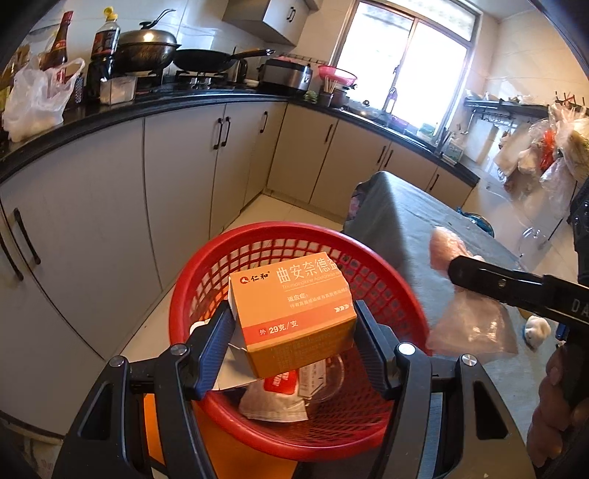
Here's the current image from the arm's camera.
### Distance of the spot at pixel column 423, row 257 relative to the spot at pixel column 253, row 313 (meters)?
Around 0.256 meters.

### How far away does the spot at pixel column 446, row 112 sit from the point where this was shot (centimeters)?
Roughly 140.6 centimeters from the viewpoint.

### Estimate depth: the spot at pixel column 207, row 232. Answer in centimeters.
I'd say 106.0 centimeters.

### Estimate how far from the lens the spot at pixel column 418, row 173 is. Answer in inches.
I'd say 51.5 inches.

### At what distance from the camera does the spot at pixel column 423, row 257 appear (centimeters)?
It's 26.8 centimeters away.

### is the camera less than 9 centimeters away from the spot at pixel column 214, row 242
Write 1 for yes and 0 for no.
0

